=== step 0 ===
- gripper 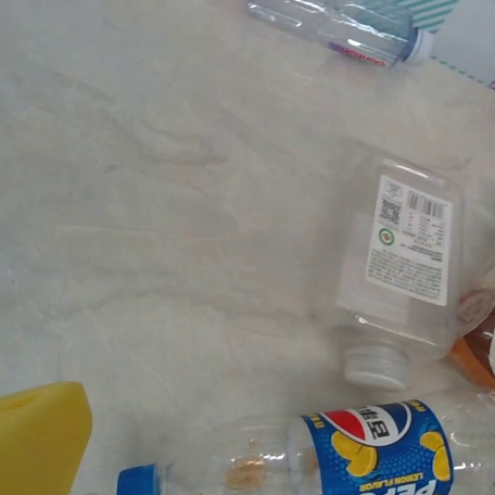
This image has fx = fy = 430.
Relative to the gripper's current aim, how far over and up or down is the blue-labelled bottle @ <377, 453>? right: 4.0cm and down: 12.2cm
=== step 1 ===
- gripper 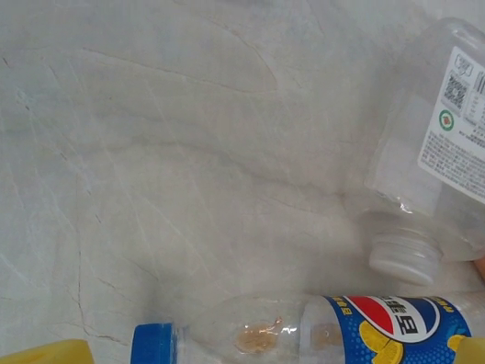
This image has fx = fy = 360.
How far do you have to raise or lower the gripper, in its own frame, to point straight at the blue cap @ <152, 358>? down: 5.1cm
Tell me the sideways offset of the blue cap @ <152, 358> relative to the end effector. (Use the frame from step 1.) left: 5.2cm
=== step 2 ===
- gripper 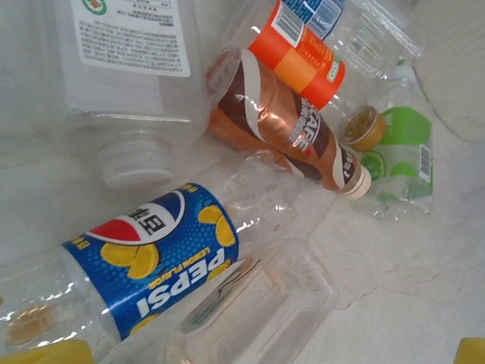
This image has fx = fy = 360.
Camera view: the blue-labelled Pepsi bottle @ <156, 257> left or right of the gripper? left
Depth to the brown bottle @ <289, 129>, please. 24.5cm
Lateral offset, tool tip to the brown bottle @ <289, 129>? right: 1.3cm
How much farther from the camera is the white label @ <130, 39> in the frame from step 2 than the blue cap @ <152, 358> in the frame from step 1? 3.8cm
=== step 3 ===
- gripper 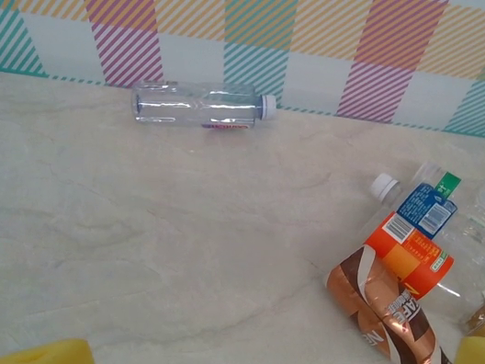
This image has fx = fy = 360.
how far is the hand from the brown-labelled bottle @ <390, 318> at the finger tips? 24.1cm
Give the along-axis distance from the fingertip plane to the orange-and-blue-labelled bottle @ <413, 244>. 23.2cm
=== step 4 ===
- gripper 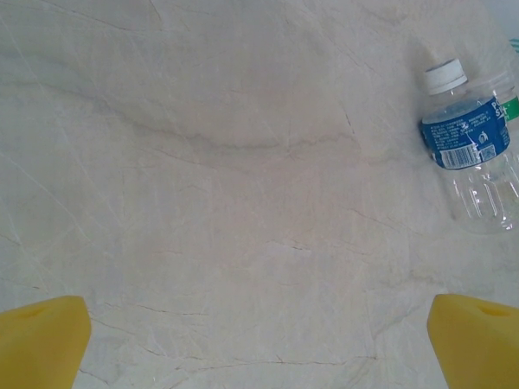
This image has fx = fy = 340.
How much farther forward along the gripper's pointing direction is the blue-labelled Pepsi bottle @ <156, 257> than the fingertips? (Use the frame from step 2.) 8.0cm
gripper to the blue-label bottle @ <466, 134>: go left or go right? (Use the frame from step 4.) right
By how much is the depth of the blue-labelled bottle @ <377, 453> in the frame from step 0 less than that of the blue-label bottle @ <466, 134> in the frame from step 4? 6.6cm
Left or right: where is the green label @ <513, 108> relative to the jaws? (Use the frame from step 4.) right
